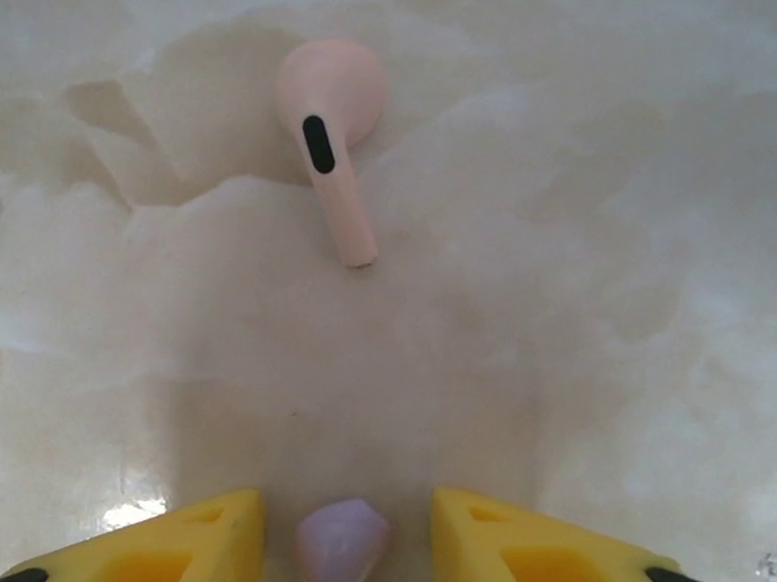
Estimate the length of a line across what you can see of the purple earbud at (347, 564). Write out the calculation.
Physical size ≈ 1.3 cm
Edges: (300, 564), (376, 564)
Size in pixels = 376 - 300 = 76 px
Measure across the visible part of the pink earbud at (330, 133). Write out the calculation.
Physical size ≈ 2.9 cm
Edges: (330, 39), (330, 228)
Size in pixels = 228 - 39 = 189 px
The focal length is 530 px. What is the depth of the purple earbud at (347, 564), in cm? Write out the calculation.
Depth = focal length · physical size / size in pixels = 530 · 1.3 / 76 = 9.1 cm
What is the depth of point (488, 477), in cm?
9.3
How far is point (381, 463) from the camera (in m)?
0.093
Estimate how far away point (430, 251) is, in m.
0.087
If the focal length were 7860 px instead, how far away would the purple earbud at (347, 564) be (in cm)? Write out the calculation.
Depth = focal length · physical size / size in pixels = 7860 · 1.3 / 76 = 134.4 cm
